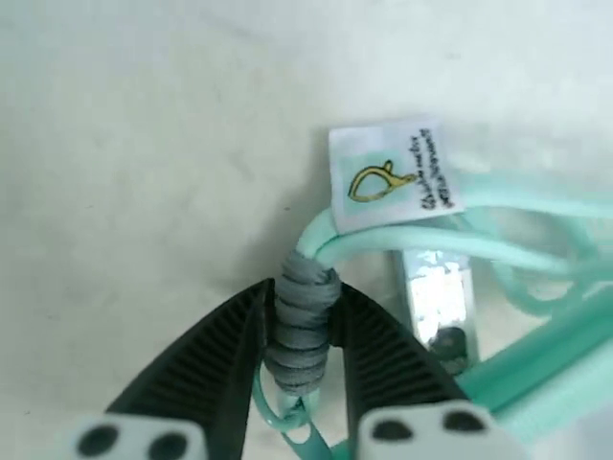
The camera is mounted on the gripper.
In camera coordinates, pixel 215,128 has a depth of 11 cm.
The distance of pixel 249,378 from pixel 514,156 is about 9 cm.
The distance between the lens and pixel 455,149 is 12 cm.
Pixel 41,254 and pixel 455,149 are 12 cm apart.
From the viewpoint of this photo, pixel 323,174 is 12 cm away.
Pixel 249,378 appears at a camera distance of 11 cm.
